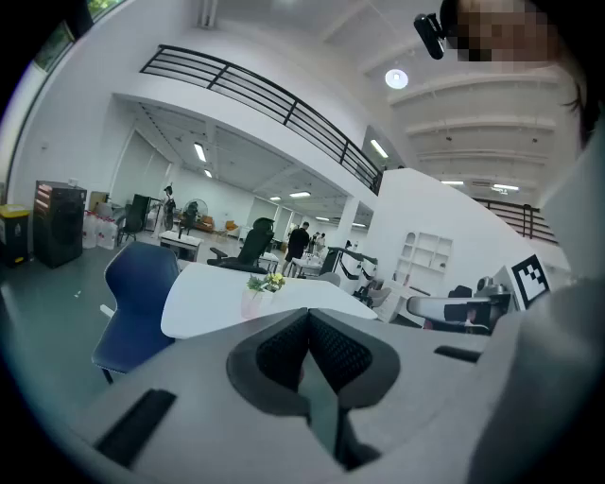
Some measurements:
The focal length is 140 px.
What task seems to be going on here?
The exact task isn't clear, but a gripper is being pointed toward a white table with a small pot of flowers on it.
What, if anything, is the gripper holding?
The gripper does not appear to be holding anything.
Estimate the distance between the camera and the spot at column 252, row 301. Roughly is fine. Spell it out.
Fifty-one centimetres.
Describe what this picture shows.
A fisheye view past a gripper's dark jaws shows a white table with yellow flowers in a pinkish pot, a blue chair beside it, and a large white room with a railed upper level and people in the background.
